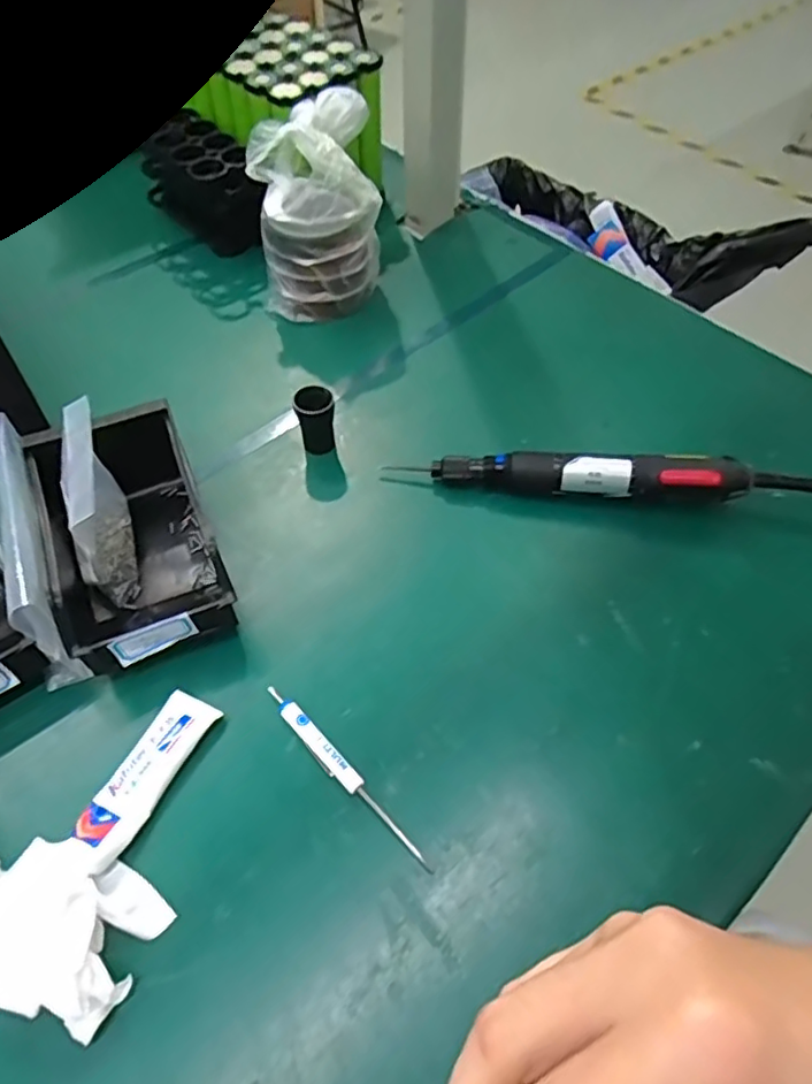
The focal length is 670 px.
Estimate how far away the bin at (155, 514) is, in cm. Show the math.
Opposite edges: (47, 430), (128, 667)
Real size ≈ 17.6 cm
Apparent size = √((128 - 47)² + (667 - 430)²) = 250 px
Depth = focal length · real size / apparent size = 670 · 17.6 / 250 = 47.2 cm
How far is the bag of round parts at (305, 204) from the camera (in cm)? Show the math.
Opposite edges: (300, 102), (333, 319)
Real size ≈ 20.8 cm
Apparent size = √((333 - 300)² + (319 - 102)²) = 219 px
Depth = focal length · real size / apparent size = 670 · 20.8 / 219 = 63.6 cm
